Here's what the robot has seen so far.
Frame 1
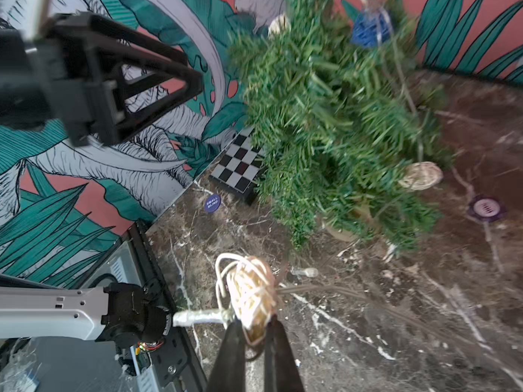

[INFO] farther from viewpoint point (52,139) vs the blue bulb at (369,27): point (52,139)
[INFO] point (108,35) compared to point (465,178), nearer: point (108,35)
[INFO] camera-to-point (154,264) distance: 61.1 cm
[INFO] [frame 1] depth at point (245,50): 23.8 cm
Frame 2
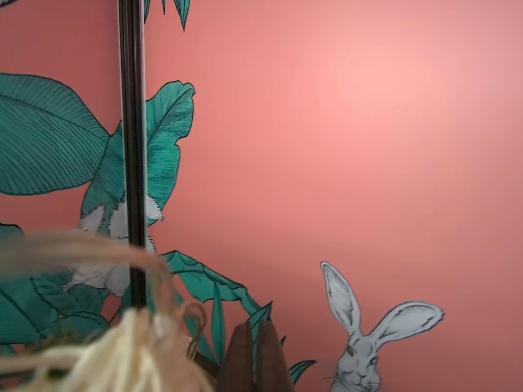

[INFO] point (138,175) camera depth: 58.7 cm
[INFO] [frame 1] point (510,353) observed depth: 30.8 cm
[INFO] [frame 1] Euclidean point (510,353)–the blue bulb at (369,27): 37.5 cm
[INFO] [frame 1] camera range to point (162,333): 48.7 cm
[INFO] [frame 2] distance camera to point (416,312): 36.3 cm
